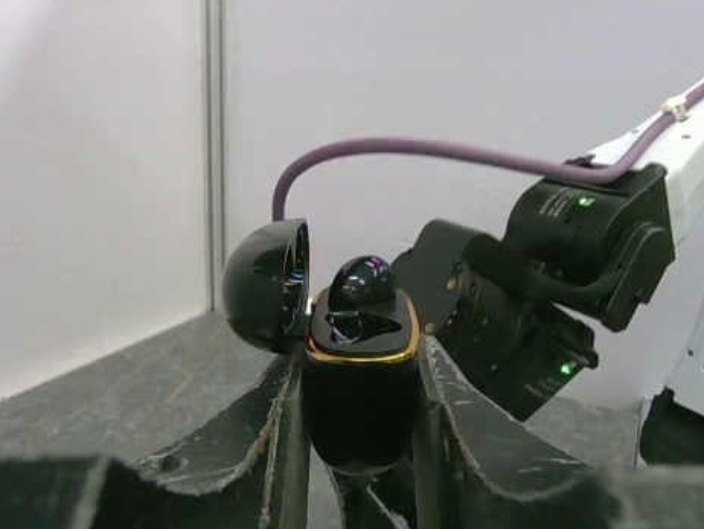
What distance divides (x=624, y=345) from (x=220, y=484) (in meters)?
0.84

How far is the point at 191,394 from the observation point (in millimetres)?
769

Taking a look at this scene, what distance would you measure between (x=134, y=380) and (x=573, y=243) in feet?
2.17

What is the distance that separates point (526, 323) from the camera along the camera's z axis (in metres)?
0.29

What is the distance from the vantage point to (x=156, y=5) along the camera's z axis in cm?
88.7

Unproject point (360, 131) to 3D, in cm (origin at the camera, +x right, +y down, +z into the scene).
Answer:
(1.3, -20.1, 91.1)

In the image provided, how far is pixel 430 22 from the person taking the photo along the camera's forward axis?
825 millimetres

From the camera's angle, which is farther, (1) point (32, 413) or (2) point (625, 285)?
(1) point (32, 413)

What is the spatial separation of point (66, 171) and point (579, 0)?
0.69m

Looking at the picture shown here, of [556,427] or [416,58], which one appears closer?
[556,427]

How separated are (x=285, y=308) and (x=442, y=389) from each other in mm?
32

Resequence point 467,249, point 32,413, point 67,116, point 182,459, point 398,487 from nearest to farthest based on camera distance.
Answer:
point 182,459
point 467,249
point 398,487
point 32,413
point 67,116

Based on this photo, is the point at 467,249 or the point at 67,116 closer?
the point at 467,249

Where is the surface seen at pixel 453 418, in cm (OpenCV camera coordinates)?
(1.6, 2.5, 9.4)

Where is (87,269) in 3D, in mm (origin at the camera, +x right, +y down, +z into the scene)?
(-374, 7, 855)

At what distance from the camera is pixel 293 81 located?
3.105ft

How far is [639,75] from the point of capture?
720 mm

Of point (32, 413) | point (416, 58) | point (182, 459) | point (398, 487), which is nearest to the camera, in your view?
point (182, 459)

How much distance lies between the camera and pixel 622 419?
747mm

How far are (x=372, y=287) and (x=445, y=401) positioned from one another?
3.7cm

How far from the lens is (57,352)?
83.1cm

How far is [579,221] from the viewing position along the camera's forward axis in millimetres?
302

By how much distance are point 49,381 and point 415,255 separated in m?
0.68
